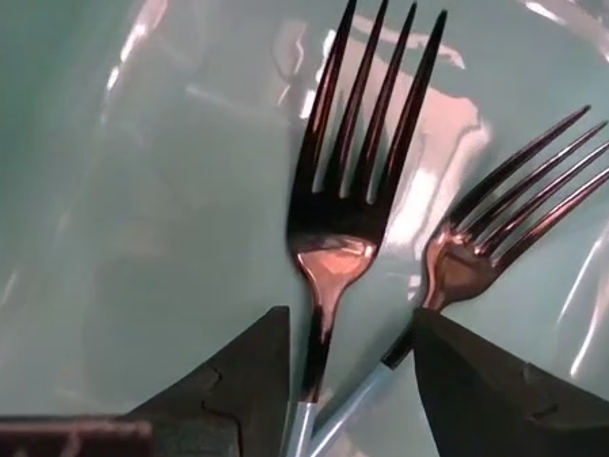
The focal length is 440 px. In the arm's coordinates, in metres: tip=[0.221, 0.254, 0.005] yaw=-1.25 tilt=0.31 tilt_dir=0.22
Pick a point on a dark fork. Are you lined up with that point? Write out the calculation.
Dark fork: at (338, 214)
Spot straight below the gripper: (351, 320)
Offset right in the image ~ -0.004 m
Offset up in the image ~ 0.028 m
Image right, in the arm's axes = (cos(yaw), sin(yaw)) = (cos(-1.25), sin(-1.25)) = (0.315, -0.949)
Image up, in the arm's axes = (-sin(yaw), cos(yaw)) = (0.949, 0.315)
Move = offset right * image right + offset up * image up = -0.004 * (0.315, -0.949) + 0.028 * (0.949, 0.315) = (0.025, 0.013) m
Goal = tip + move = (0.221, 0.254) + (0.025, 0.013) = (0.246, 0.267) m
Length of the move = sqrt(0.025**2 + 0.013**2) = 0.028 m
Lined up (within 0.02 m)? 0.028 >= 0.02, so no
